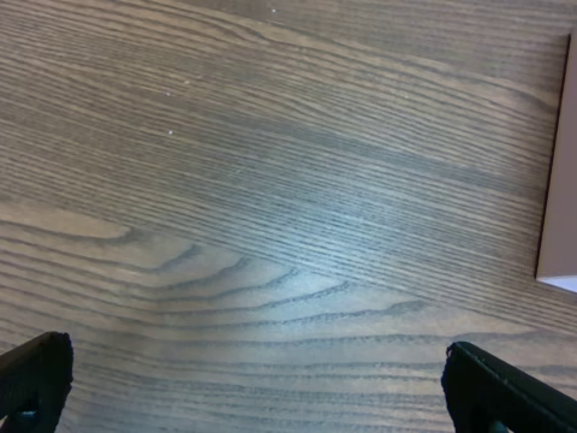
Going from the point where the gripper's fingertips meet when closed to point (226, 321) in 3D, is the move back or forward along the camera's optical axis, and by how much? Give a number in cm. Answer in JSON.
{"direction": "forward", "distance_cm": 13.0}

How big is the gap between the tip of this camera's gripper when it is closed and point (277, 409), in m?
0.144

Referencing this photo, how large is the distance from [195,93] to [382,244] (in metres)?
0.155

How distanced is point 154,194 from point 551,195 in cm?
25.3

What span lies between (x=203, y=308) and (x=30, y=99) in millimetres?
174

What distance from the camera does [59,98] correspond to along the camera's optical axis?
0.786ft

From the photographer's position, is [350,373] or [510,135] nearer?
[350,373]

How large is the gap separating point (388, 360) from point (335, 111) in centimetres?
15.9

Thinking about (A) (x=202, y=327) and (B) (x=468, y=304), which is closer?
(A) (x=202, y=327)

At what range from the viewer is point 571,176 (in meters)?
0.252

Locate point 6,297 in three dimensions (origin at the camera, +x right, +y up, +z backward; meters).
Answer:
(-0.163, -0.047, -0.211)

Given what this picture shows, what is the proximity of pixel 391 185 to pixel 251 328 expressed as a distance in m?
0.125

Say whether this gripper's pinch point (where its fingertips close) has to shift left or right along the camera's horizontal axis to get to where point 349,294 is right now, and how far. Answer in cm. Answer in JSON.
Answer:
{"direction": "right", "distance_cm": 4.5}

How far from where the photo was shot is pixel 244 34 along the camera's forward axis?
26.6 centimetres

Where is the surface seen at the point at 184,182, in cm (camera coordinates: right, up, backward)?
(-6.5, 2.1, -23.9)

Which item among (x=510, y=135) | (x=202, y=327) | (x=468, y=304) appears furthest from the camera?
(x=510, y=135)

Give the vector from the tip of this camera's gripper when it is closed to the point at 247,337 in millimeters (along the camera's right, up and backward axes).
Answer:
(-15, -36, -130)

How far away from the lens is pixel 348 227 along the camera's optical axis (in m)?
0.246

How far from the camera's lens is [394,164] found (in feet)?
0.851

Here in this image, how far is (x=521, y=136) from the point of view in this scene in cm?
27.5

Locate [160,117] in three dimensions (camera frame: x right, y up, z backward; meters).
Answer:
(-0.083, 0.064, -0.246)

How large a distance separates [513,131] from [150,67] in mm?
248

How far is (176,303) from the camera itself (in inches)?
8.78

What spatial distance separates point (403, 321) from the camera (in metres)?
0.238

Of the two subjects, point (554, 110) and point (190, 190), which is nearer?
point (190, 190)

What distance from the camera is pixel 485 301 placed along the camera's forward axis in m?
0.247

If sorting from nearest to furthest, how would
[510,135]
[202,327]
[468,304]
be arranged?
1. [202,327]
2. [468,304]
3. [510,135]
